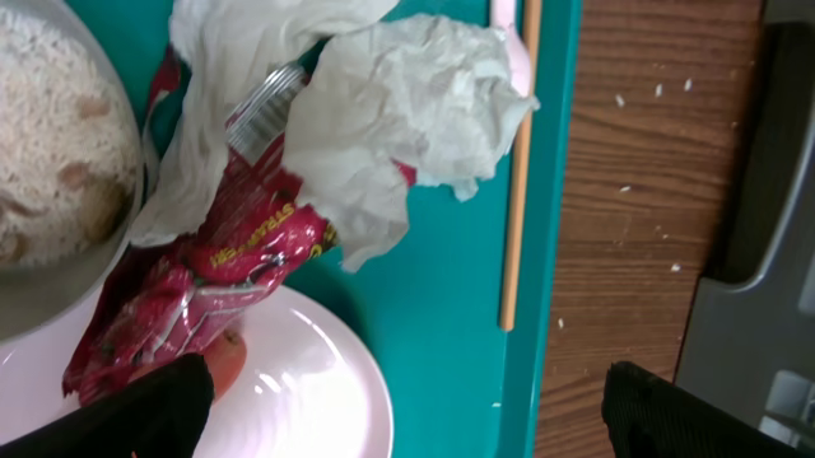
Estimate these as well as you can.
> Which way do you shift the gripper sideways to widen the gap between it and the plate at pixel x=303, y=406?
right
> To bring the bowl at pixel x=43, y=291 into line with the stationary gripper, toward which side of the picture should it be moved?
right
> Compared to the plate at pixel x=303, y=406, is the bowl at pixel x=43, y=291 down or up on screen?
up
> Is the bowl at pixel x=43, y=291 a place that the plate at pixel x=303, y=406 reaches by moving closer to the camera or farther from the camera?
closer
